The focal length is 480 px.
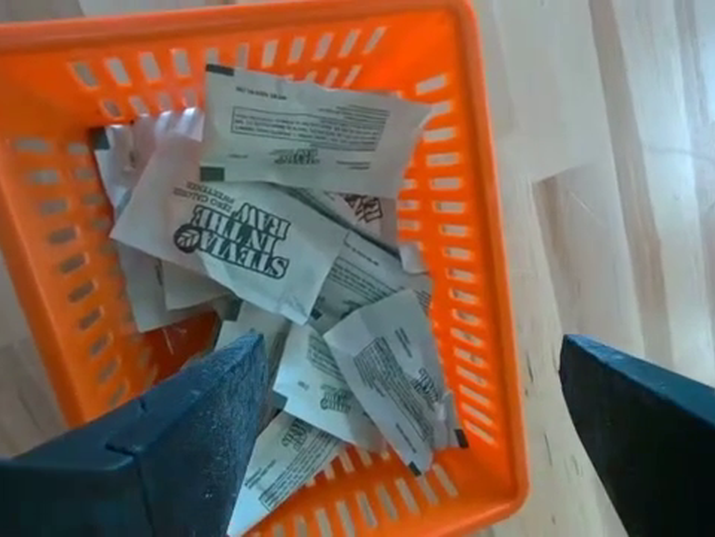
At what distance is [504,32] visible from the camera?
0.184 m

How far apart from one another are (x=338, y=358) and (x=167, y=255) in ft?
0.198

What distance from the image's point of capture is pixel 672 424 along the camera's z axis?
71mm

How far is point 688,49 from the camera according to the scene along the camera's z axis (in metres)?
0.212

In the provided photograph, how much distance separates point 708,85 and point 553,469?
7.67 inches

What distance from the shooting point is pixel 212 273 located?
13.7 cm

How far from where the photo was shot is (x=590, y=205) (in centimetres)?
21.0

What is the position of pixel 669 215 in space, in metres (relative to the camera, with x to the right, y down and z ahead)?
(0.149, -0.025, 0.225)

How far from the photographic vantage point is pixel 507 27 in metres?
0.184

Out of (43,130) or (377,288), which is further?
(377,288)

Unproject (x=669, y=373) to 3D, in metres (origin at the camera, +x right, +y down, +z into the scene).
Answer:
(0.054, 0.018, 0.082)

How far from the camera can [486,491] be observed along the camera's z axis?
0.155 m

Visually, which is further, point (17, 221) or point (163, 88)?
point (163, 88)

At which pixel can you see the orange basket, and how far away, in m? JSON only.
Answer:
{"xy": [486, 269], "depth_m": 0.140}

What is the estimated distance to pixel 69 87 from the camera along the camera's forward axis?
11.4cm

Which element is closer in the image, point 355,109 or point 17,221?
point 17,221

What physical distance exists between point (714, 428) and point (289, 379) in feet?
0.364

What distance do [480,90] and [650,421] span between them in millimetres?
90
